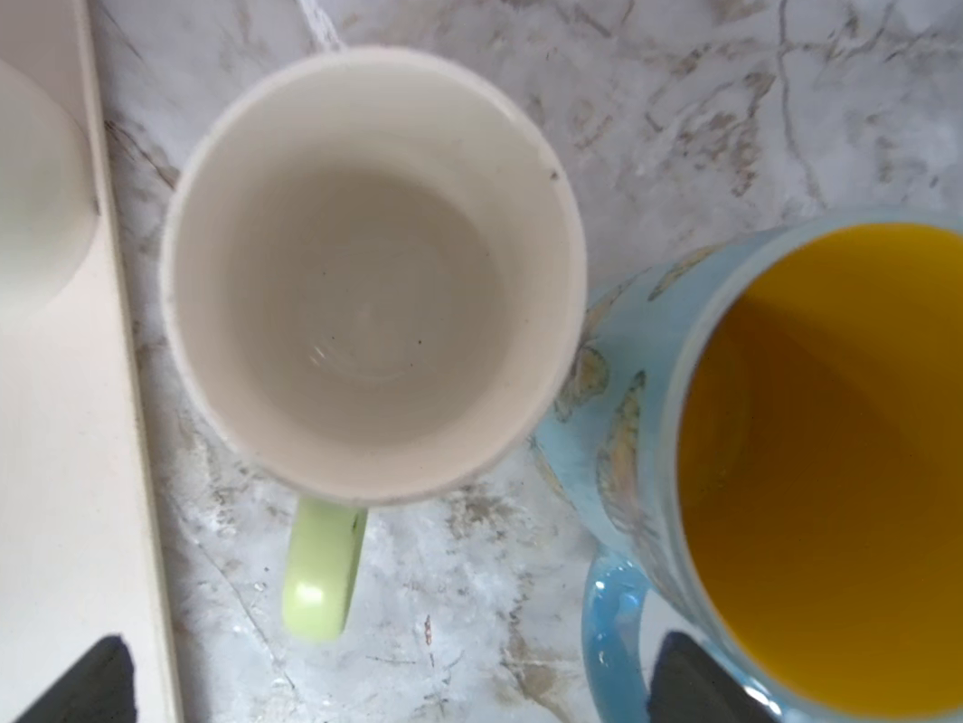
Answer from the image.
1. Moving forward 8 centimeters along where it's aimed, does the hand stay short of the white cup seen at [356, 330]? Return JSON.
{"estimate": true}
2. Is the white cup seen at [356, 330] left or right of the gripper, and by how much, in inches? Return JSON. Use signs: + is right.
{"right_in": -0.6}
